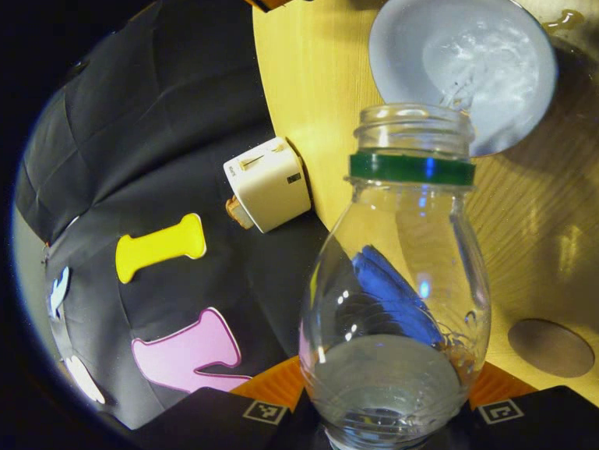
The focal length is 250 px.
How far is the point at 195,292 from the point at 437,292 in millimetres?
594

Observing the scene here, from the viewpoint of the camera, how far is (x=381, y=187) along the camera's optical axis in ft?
0.22

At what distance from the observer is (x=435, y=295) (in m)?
0.06

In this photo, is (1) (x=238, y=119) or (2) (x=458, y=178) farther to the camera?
(1) (x=238, y=119)

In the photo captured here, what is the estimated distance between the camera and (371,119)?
2.71 inches

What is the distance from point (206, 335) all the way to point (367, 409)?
0.51m

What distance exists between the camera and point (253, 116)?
72.0 centimetres

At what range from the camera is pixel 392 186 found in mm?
65

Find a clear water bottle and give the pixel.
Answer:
[396, 283]

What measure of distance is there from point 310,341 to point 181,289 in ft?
1.87

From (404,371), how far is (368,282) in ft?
0.11

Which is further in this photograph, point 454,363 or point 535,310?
point 535,310

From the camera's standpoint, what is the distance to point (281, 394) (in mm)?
77

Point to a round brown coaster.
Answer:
[551, 347]

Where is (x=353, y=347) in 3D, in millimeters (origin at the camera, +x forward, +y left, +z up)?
(64, -13, -41)

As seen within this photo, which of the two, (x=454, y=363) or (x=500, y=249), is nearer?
(x=454, y=363)

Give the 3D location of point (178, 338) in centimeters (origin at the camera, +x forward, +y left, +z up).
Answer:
(44.9, 28.7, -26.4)

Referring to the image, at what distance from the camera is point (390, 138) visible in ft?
0.22

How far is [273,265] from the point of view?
0.60m

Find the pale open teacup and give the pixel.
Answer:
(462, 58)
